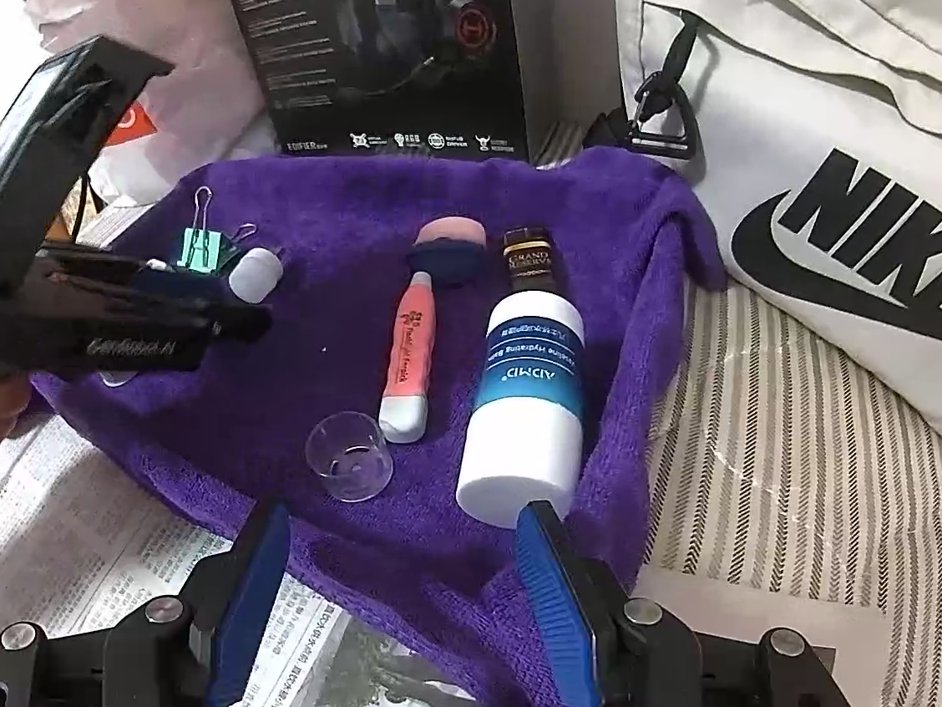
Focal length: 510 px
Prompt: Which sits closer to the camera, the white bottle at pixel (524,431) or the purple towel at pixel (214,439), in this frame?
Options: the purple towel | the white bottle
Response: the white bottle

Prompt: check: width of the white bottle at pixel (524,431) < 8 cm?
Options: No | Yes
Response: Yes

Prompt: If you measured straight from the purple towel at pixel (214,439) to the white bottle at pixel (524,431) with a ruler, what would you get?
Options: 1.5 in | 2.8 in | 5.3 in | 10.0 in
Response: 5.3 in

